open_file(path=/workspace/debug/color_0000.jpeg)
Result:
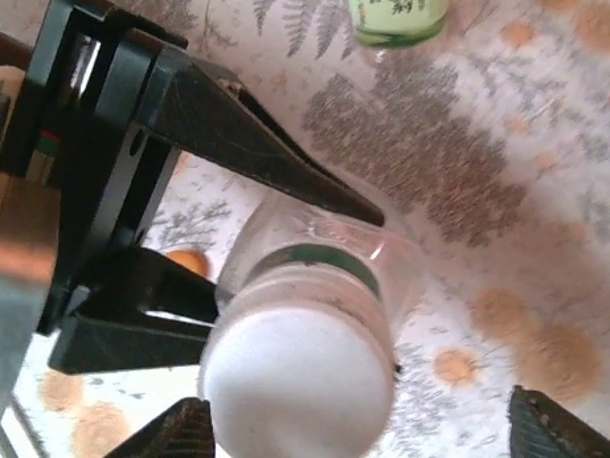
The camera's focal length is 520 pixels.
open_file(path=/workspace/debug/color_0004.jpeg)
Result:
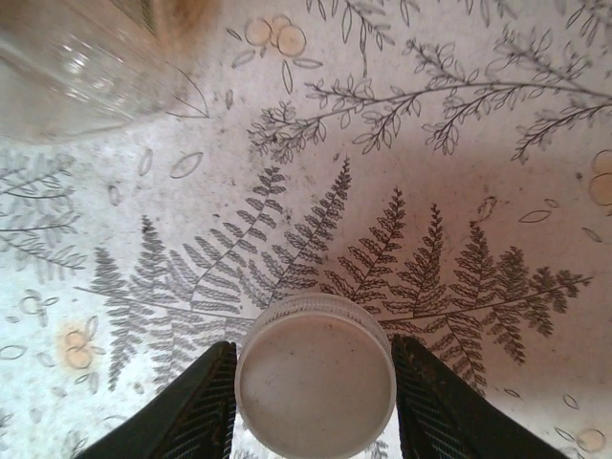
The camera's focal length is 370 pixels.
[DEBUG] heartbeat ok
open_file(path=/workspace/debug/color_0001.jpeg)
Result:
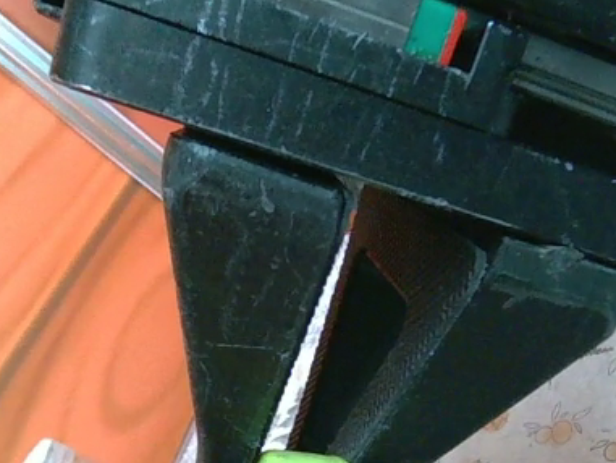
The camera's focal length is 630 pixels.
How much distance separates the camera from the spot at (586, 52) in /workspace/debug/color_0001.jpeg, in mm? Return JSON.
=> {"answer_mm": 70}
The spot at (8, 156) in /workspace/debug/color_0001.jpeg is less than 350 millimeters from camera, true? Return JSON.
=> {"answer": false}
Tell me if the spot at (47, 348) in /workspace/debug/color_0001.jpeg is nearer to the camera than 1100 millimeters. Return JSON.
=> {"answer": true}
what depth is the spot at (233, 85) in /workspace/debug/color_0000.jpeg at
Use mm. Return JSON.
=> {"answer_mm": 144}
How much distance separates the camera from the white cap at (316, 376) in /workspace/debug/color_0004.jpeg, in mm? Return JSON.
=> {"answer_mm": 86}
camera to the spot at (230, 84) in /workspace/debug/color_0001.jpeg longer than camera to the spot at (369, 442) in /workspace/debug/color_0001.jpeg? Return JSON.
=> {"answer": false}
